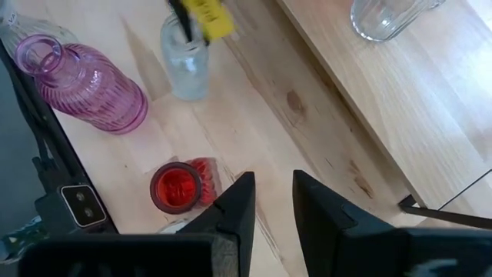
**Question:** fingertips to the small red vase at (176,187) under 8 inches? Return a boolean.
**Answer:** true

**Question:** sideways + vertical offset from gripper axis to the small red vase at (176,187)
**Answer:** 2.6 inches left and 1.7 inches down

